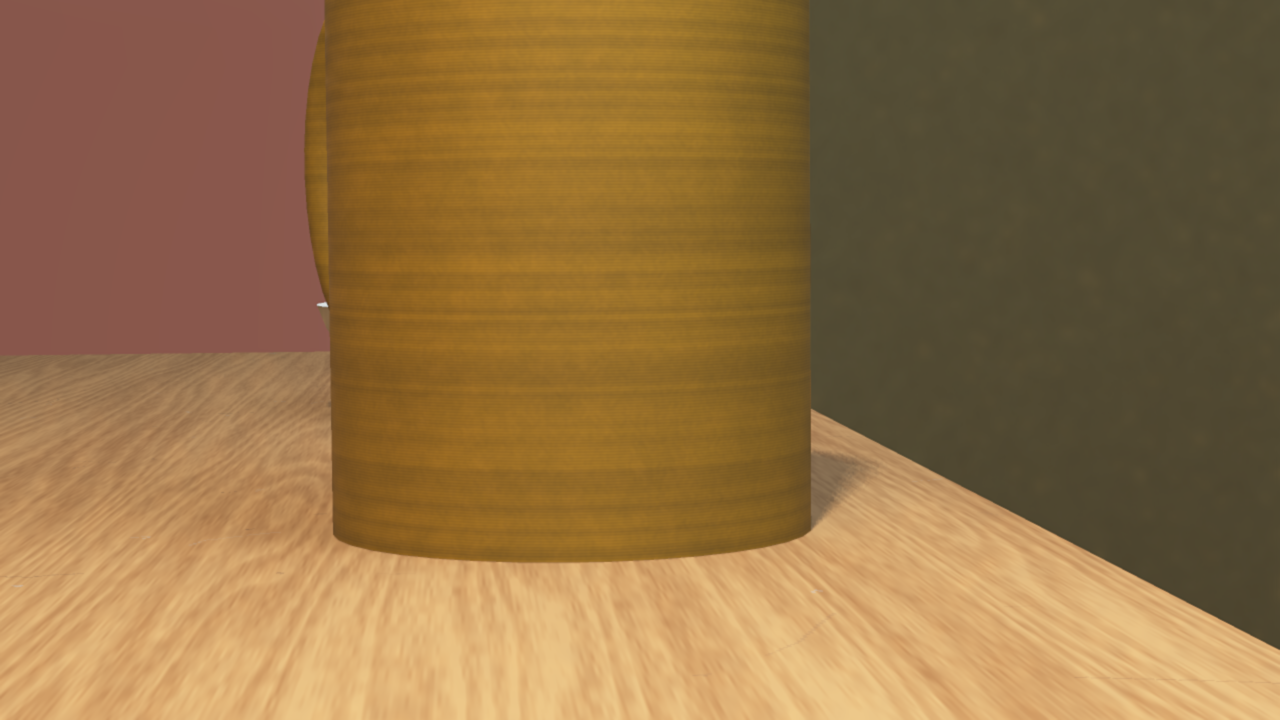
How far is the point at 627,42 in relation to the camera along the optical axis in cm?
31.7

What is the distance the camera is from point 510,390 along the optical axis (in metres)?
0.319

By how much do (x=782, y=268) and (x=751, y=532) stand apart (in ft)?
0.130

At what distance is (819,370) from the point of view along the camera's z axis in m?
4.620

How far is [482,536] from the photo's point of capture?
0.322 m

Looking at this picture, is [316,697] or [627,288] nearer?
[316,697]

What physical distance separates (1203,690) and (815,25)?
14.515 feet

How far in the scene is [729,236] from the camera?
326 millimetres

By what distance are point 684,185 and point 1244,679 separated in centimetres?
11.8

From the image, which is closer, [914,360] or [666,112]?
[666,112]

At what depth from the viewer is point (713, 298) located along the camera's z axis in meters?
0.325

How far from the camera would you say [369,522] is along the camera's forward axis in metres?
0.334

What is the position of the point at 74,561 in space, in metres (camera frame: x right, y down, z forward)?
(-0.082, 0.029, 0.325)

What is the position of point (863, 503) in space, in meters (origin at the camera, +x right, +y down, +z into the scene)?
(0.038, 0.025, 0.386)

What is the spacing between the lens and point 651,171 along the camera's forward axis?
31.9 cm

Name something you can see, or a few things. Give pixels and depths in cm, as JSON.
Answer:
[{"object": "mug", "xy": [565, 275], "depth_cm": 31.8}]

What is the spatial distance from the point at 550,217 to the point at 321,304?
10.66 inches
